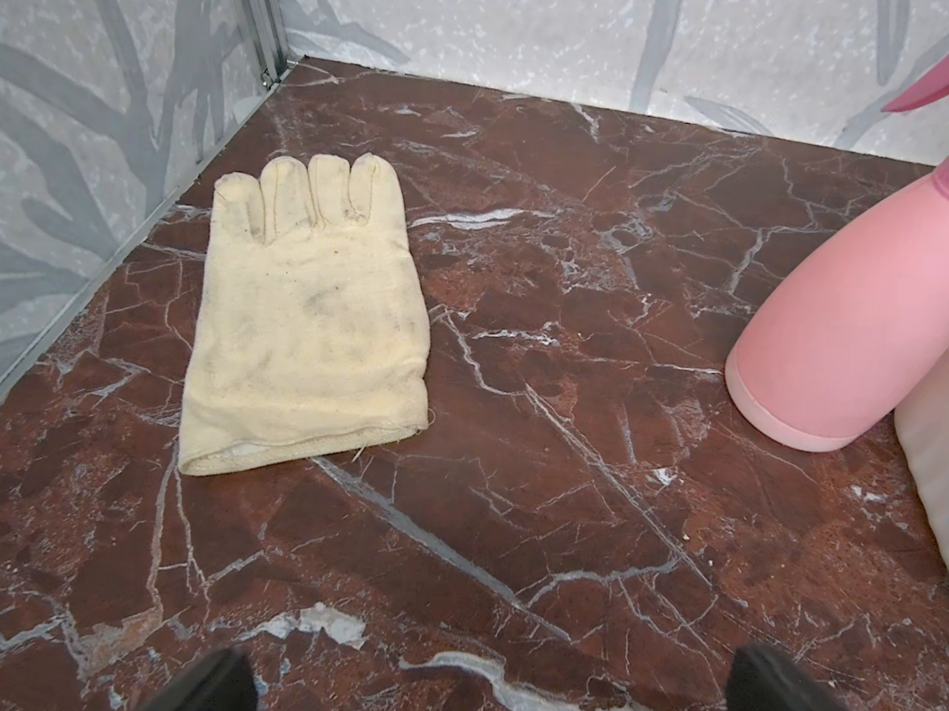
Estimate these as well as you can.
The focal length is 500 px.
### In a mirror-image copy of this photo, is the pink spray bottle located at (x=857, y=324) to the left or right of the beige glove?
left

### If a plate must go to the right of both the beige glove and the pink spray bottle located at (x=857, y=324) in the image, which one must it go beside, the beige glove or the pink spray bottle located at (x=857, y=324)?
the pink spray bottle

